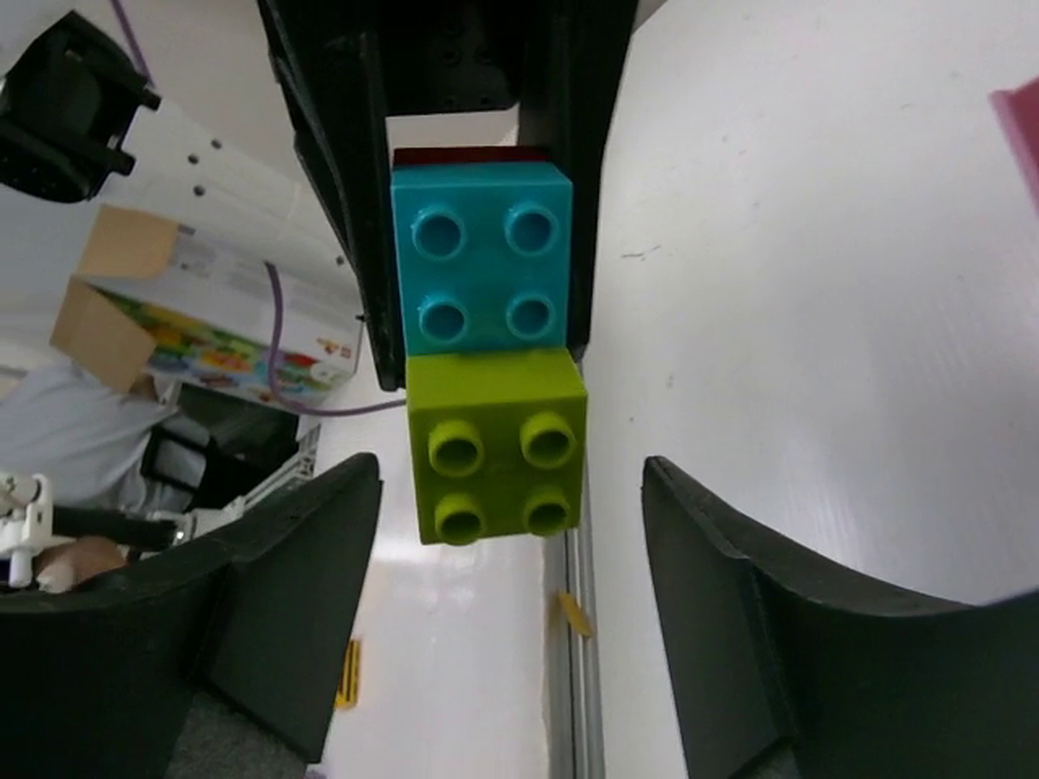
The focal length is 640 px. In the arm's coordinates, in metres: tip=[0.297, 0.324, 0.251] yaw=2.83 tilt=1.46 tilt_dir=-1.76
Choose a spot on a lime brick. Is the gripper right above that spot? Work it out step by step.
Lime brick: at (495, 417)
Going straight down, the gripper lands at: (911, 607)
Error right in the picture ≈ 0.030 m, ignoring height (the point only appears left of the landing spot because of the viewpoint)
Error up in the picture ≈ -0.008 m, ignoring height (the point only appears above the landing spot because of the viewpoint)
Picture right, in the arm's axes = (cos(yaw), sin(yaw)) = (cos(2.83), sin(2.83)) = (-0.952, 0.307)
Picture up, in the arm's axes = (-sin(yaw), cos(yaw)) = (-0.307, -0.952)
Move = error right × picture right + error up × picture up = 0.030 × (-0.952, 0.307) + (-0.008) × (-0.307, -0.952) = (-0.026, 0.017) m
Goal = tip + move = (0.297, 0.324) + (-0.026, 0.017) = (0.271, 0.341) m
Distance to move = √((-0.026)² + 0.017²) = 0.031 m
Lined up (within 0.02 m)? 0.031 ≥ 0.02, so no
